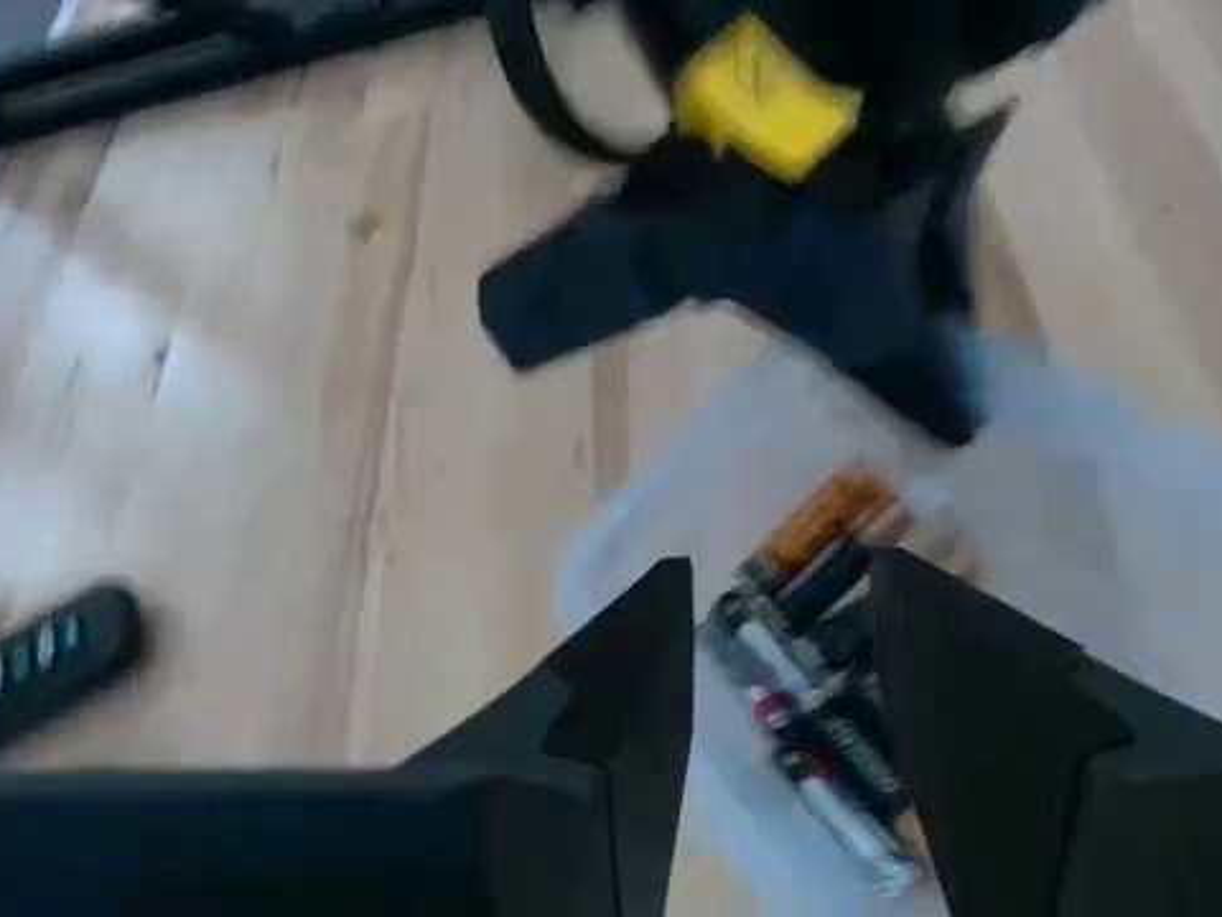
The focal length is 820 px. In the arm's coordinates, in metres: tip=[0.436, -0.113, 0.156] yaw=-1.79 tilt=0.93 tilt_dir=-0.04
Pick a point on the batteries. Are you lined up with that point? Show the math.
Batteries: pixel (818, 668)
Going straight down, the gripper lands at: (857, 779)
Offset right in the image ≈ -0.008 m
Offset up in the image ≈ 0.028 m
Image right, in the arm's axes = (cos(yaw), sin(yaw)) = (cos(-1.79), sin(-1.79)) = (-0.217, -0.976)
Image up, in the arm's axes = (-sin(yaw), cos(yaw)) = (0.976, -0.217)
Move = offset right * image right + offset up * image up = -0.008 * (-0.217, -0.976) + 0.028 * (0.976, -0.217) = (0.029, 0.002) m
Goal = tip + move = (0.436, -0.113) + (0.029, 0.002) = (0.465, -0.111) m
Distance to move = sqrt(0.029^2 + 0.002^2) = 0.029 m
Lined up (within 0.02 m)? 0.029 >= 0.02, so no
